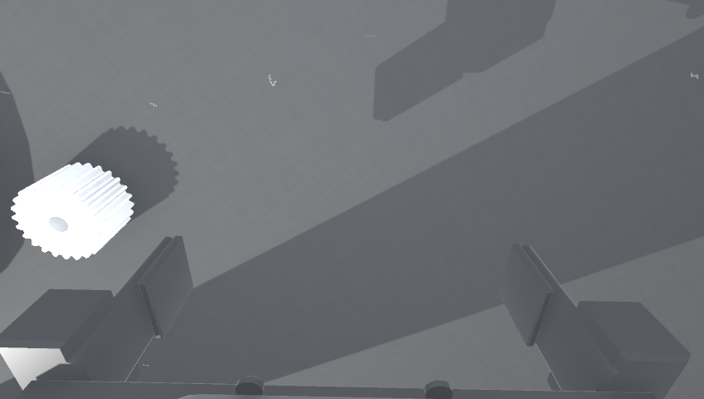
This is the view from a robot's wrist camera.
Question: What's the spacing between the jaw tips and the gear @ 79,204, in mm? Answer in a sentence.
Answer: Measured at the fingertips, my distance to the gear @ 79,204 is 109 millimetres.

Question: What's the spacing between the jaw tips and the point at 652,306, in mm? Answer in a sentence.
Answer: Measured at the fingertips, my distance to the point at 652,306 is 190 millimetres.

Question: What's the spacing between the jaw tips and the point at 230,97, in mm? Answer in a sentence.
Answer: Measured at the fingertips, my distance to the point at 230,97 is 83 millimetres.

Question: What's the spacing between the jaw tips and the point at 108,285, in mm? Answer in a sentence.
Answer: Measured at the fingertips, my distance to the point at 108,285 is 147 millimetres.

